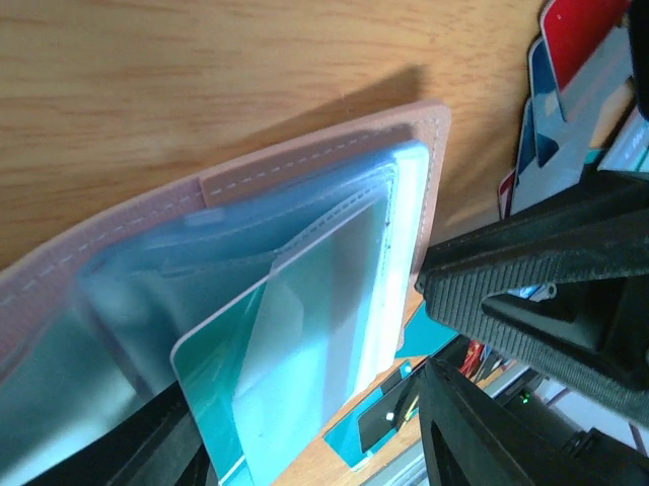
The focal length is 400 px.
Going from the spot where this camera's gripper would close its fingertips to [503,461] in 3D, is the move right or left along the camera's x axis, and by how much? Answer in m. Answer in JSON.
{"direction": "right", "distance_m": 0.026}

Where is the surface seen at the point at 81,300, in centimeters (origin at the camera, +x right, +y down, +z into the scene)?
(-3.9, 1.0, 6.4)

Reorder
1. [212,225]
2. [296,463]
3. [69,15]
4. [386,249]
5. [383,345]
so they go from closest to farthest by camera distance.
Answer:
1. [69,15]
2. [212,225]
3. [386,249]
4. [383,345]
5. [296,463]

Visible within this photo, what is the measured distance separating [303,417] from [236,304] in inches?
2.11

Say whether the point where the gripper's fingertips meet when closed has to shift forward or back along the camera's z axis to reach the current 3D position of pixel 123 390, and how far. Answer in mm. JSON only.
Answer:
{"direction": "back", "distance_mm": 19}

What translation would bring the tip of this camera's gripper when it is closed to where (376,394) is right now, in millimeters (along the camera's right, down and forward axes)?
(25, 39, 91)

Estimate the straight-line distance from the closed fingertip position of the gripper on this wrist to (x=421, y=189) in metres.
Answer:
0.052

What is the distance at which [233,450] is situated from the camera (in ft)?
0.280

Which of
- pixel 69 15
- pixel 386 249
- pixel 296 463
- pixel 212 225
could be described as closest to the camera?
pixel 69 15

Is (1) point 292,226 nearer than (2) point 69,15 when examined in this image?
No

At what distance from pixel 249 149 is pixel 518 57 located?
0.281 ft

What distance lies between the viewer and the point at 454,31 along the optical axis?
0.298 ft

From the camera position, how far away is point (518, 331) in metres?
0.113

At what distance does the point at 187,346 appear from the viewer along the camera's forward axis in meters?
0.065

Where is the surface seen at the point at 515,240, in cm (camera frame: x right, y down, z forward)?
(6.3, 0.0, 12.8)

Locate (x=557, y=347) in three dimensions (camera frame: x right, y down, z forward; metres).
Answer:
(0.068, 0.031, 0.113)

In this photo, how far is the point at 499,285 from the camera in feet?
0.357

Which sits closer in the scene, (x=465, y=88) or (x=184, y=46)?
(x=184, y=46)

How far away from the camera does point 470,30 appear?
94mm

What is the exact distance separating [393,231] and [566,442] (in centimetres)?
40.0

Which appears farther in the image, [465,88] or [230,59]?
[465,88]

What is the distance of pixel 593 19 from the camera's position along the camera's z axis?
118 millimetres

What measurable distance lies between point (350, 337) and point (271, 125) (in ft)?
0.201

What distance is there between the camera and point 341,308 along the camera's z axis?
3.80 inches

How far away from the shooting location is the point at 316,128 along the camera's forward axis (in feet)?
0.268

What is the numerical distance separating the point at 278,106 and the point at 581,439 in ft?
1.482

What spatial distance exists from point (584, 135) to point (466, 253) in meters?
0.088
